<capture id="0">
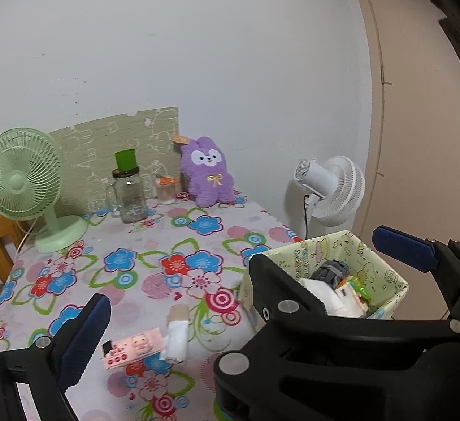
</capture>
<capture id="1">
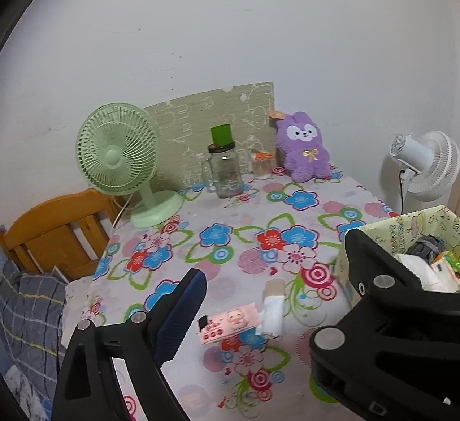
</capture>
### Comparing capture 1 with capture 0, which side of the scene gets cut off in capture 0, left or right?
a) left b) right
a)

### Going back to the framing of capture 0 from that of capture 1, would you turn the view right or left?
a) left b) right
b)

